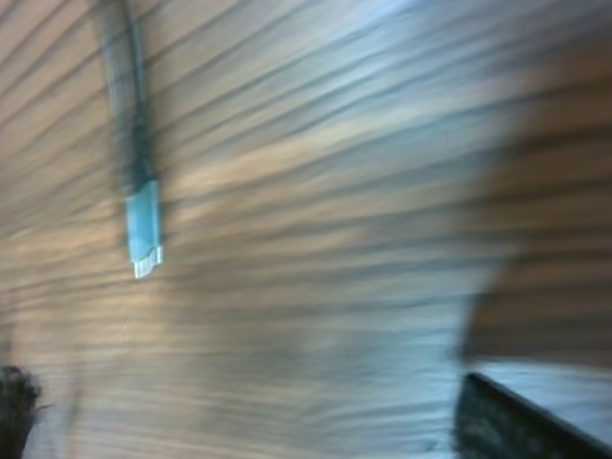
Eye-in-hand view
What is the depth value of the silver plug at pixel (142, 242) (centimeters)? Looks like 13.4 centimeters.
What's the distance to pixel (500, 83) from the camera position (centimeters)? That's 8.7 centimeters.
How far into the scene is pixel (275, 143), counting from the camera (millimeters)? Roughly 107 millimeters from the viewpoint.
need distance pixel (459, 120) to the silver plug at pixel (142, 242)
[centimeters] Best guess: 9.3 centimeters.
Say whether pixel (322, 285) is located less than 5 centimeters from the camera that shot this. No
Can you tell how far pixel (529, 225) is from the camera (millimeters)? Somewhere near 95 millimeters.
